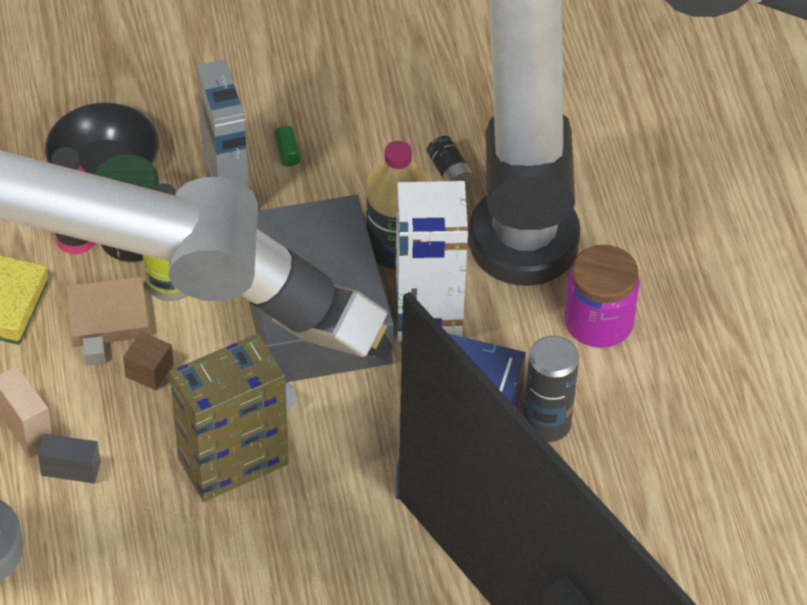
need distance the can located at (552, 386) to the box located at (230, 417)
Measure in feet.
1.1 ft

What distance is the can located at (552, 386) from the camera at? Measure in feet.
9.1 ft

What's the camera's distance to the box located at (230, 417)? Measure in feet.
8.9 ft

Is the camera closer to the spot at (589, 576) than to the spot at (555, 332)?
yes

